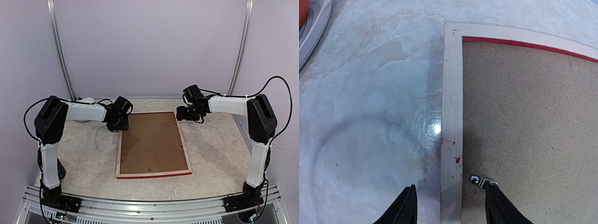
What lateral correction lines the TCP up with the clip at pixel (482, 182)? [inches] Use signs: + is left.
-1
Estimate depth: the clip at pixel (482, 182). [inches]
5
